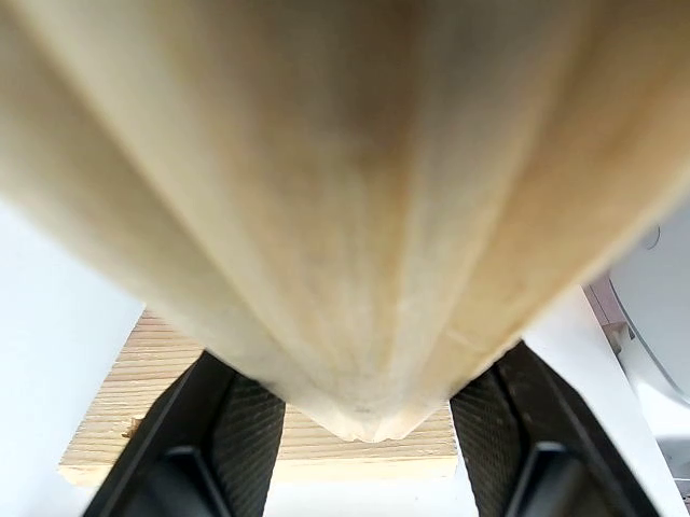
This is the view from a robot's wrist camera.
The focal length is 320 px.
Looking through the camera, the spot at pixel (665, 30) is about 36 millimetres away.
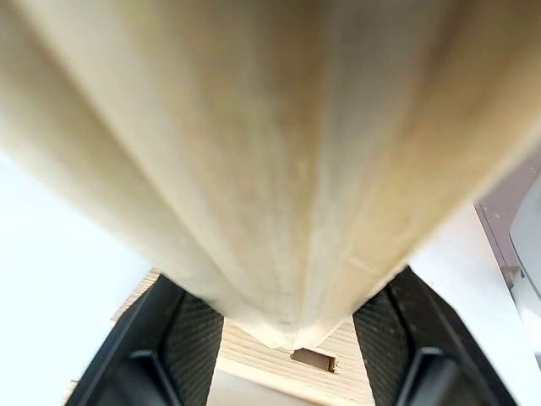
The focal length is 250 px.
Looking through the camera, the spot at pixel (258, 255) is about 57 millimetres away.
